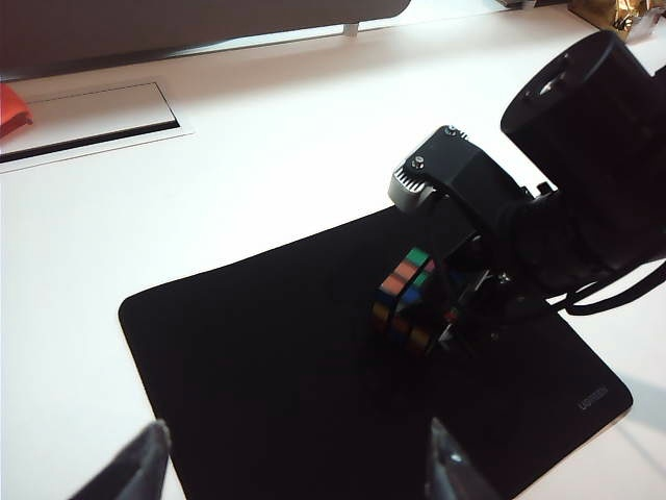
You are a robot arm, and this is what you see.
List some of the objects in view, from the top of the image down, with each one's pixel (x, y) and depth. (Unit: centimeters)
black monitor: [39, 38]; 52.3 cm
orange plastic object: [15, 114]; 49.2 cm
black mouse pad: [269, 376]; 38.1 cm

